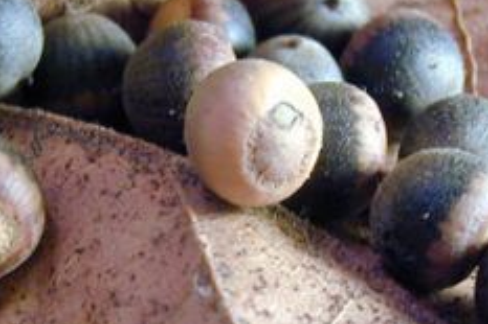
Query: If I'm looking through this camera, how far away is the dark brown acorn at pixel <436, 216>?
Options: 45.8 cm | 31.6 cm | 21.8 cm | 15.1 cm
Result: 15.1 cm
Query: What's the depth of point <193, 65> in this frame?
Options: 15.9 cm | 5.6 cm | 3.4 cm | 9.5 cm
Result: 15.9 cm
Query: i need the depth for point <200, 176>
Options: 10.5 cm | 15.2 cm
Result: 15.2 cm
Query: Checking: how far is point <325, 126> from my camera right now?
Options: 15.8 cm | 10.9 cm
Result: 15.8 cm
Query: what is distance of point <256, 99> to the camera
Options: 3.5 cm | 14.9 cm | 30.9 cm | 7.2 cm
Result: 14.9 cm
